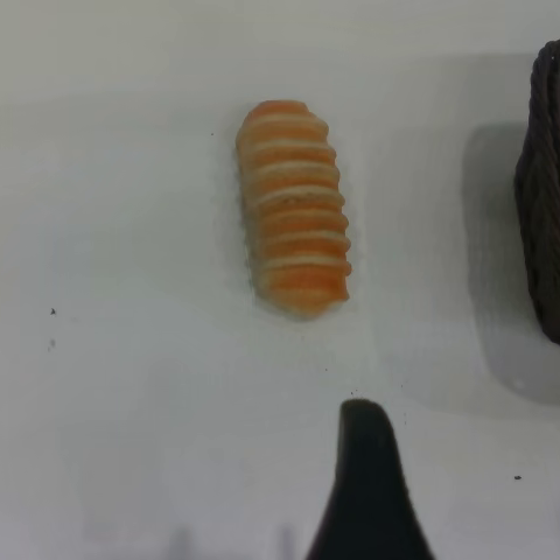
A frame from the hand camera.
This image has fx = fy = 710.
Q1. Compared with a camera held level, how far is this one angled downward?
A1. 68 deg

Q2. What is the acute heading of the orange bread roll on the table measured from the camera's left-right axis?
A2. 83 deg

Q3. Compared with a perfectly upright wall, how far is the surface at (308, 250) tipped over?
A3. 85 deg

